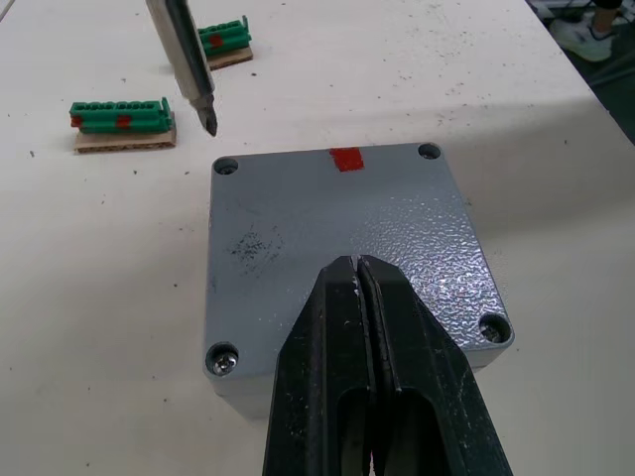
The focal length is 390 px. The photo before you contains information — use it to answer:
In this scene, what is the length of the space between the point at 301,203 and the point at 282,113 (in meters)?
0.125

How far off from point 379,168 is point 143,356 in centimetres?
11.0

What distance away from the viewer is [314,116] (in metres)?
0.223

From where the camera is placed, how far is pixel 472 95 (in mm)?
239

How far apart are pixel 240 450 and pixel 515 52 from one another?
294 mm

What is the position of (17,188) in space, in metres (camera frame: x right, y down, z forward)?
(-0.147, -0.023, 0.190)

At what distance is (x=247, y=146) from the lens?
208 millimetres

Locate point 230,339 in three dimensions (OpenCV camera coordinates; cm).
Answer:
(-2.1, 2.5, 9.3)

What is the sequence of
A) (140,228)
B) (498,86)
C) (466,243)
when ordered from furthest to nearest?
1. (498,86)
2. (140,228)
3. (466,243)

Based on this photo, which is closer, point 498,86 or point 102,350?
point 102,350

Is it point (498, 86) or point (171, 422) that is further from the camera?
point (498, 86)

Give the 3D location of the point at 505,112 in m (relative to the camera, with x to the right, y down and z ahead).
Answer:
(0.112, -0.074, 0.230)

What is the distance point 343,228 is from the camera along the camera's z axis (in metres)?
0.112

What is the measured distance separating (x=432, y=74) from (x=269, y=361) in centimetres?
22.4

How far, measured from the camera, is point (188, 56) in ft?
0.298

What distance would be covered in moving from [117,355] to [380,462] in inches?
4.65

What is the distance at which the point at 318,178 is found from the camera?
12.1 cm

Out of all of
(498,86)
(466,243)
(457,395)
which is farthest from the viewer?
(498,86)

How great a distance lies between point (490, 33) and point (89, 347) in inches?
12.44

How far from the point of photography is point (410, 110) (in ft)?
0.749

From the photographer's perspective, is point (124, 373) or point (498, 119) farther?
point (498, 119)

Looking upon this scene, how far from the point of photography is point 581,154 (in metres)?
0.212

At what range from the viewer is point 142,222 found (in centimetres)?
18.0
